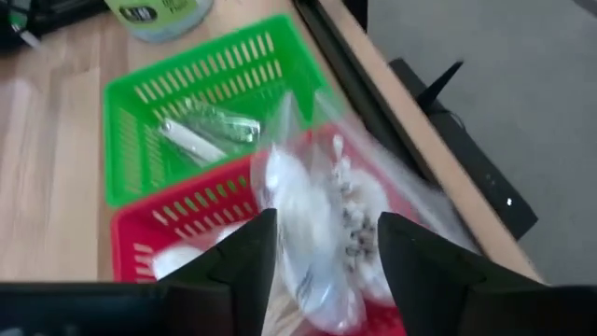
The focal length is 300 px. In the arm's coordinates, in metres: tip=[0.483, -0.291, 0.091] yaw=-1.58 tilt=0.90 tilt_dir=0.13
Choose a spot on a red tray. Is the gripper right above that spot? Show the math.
Red tray: pixel (186, 224)
Going straight down, the gripper lands at: (335, 247)
Offset right in the image: about -0.096 m
Offset up in the image: about 0.029 m
Image right, in the arm's axes = (cos(yaw), sin(yaw)) = (cos(-1.58), sin(-1.58)) = (-0.009, -1.000)
Image up, in the arm's axes = (-sin(yaw), cos(yaw)) = (1.000, -0.009)
Move = offset right * image right + offset up * image up = -0.096 * (-0.009, -1.000) + 0.029 * (1.000, -0.009) = (0.030, 0.096) m
Goal = tip + move = (0.483, -0.291) + (0.030, 0.096) = (0.513, -0.195) m
Length of the move = sqrt(0.030^2 + 0.096^2) = 0.101 m
Lined up (within 0.02 m)? 0.101 >= 0.02, so no
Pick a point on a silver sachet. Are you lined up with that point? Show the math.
Silver sachet: pixel (209, 128)
Going straight down, the gripper lands at: (335, 247)
Offset right in the image: about -0.100 m
Offset up in the image: about 0.117 m
Image right, in the arm's axes = (cos(yaw), sin(yaw)) = (cos(-1.58), sin(-1.58)) = (-0.009, -1.000)
Image up, in the arm's axes = (-sin(yaw), cos(yaw)) = (1.000, -0.009)
Move = offset right * image right + offset up * image up = -0.100 * (-0.009, -1.000) + 0.117 * (1.000, -0.009) = (0.118, 0.099) m
Goal = tip + move = (0.483, -0.291) + (0.118, 0.099) = (0.601, -0.192) m
Length of the move = sqrt(0.118^2 + 0.099^2) = 0.154 m
Lined up (within 0.02 m)? 0.154 >= 0.02, so no
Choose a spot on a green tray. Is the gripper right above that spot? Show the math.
Green tray: pixel (202, 104)
Going straight down, the gripper lands at: (335, 247)
Offset right in the image: about -0.108 m
Offset up in the image: about 0.139 m
Image right, in the arm's axes = (cos(yaw), sin(yaw)) = (cos(-1.58), sin(-1.58)) = (-0.009, -1.000)
Image up, in the arm's axes = (-sin(yaw), cos(yaw)) = (1.000, -0.009)
Move = offset right * image right + offset up * image up = -0.108 * (-0.009, -1.000) + 0.139 * (1.000, -0.009) = (0.140, 0.107) m
Goal = tip + move = (0.483, -0.291) + (0.140, 0.107) = (0.623, -0.184) m
Length of the move = sqrt(0.140^2 + 0.107^2) = 0.176 m
Lined up (within 0.02 m)? 0.176 >= 0.02, so no
